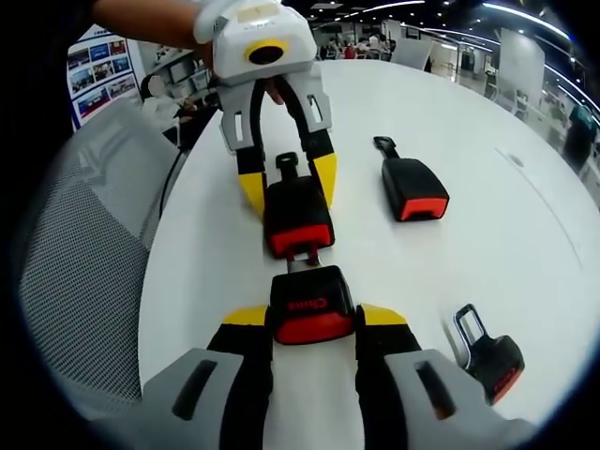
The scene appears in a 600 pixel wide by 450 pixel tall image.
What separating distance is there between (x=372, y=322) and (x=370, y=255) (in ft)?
0.239

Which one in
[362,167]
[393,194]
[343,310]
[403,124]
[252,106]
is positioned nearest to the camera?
[343,310]

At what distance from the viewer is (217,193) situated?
23.1 cm

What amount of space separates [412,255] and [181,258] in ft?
0.714

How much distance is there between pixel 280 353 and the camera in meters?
0.112

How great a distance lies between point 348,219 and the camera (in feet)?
0.586

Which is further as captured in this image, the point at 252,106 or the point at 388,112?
the point at 388,112

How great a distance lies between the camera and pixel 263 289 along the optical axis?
145mm

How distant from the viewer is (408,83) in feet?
1.747

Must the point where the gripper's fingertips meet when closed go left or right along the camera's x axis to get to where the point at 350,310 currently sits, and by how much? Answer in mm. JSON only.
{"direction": "right", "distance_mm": 22}

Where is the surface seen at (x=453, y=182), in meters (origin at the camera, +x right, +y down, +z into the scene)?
(0.184, -0.049, 0.194)

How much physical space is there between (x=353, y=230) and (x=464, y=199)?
5.74 inches

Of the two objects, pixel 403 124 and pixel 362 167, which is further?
pixel 403 124

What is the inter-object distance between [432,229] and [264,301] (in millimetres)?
159

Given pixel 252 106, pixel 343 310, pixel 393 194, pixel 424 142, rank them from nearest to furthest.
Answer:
pixel 343 310
pixel 252 106
pixel 393 194
pixel 424 142

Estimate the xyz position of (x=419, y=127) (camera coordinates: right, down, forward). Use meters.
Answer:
(0.212, -0.176, 0.295)

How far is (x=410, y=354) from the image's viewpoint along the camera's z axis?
0.181ft

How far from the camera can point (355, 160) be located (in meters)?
0.237

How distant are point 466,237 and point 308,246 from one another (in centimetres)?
15.3

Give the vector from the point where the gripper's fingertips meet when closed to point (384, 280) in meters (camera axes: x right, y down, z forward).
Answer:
(0.056, -0.017, 0.011)

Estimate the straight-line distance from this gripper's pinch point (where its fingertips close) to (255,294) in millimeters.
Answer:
47

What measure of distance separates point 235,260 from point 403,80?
2.843 ft

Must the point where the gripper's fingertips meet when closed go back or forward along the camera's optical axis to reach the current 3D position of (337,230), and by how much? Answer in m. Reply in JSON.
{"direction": "forward", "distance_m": 0.048}

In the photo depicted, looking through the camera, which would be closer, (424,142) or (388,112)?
(424,142)

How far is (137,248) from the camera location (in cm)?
23.1

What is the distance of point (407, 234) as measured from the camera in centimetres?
15.9

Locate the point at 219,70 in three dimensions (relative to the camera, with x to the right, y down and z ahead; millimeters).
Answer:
(-60, -106, 99)
